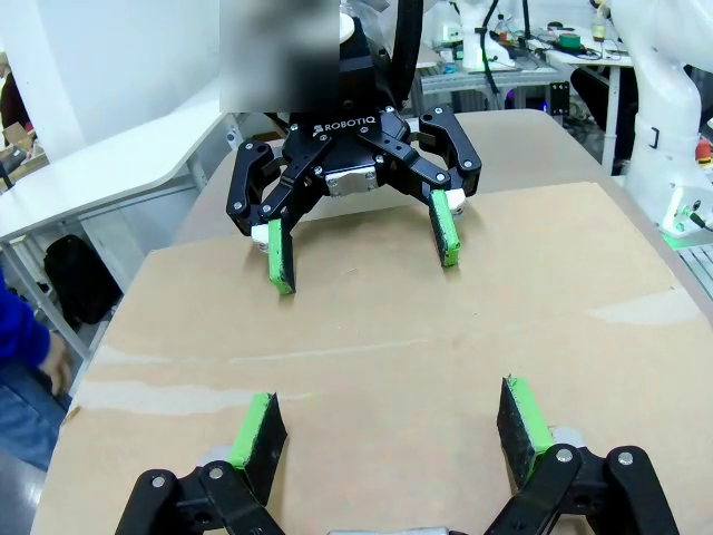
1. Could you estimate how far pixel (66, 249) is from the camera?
1.512 meters
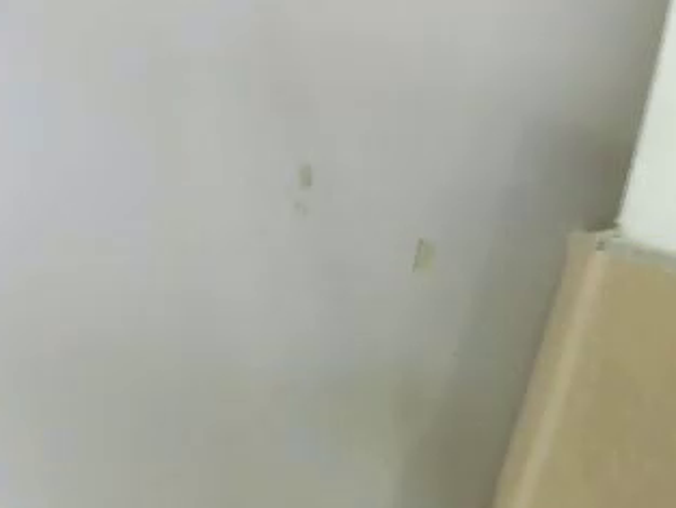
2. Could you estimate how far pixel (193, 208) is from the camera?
0.341 meters
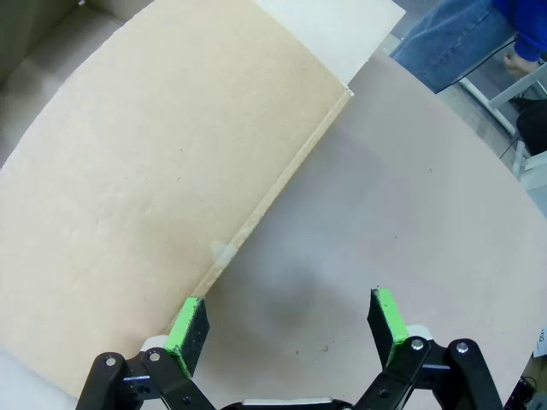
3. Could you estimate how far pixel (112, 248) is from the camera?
0.129 meters
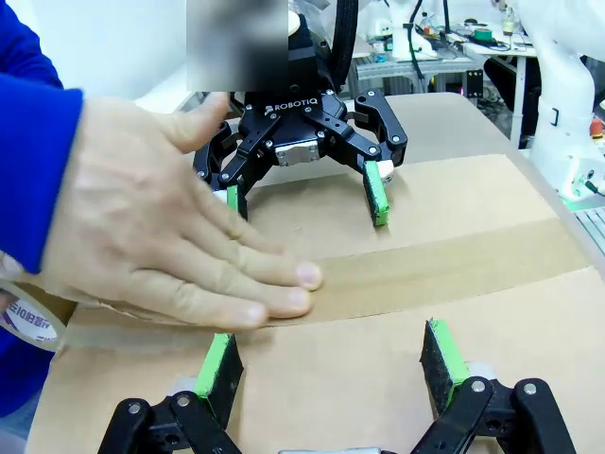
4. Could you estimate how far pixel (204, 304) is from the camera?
0.149 meters
